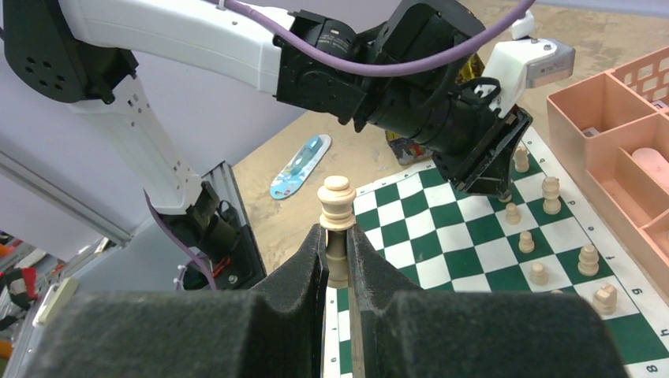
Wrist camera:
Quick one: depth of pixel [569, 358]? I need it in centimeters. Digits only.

3.0

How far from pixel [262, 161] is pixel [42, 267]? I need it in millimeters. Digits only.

815

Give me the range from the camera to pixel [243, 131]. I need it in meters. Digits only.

0.813

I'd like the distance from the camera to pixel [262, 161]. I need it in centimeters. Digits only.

76.5

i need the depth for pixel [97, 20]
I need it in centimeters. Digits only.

28.2

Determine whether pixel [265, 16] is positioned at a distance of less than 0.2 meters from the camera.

no

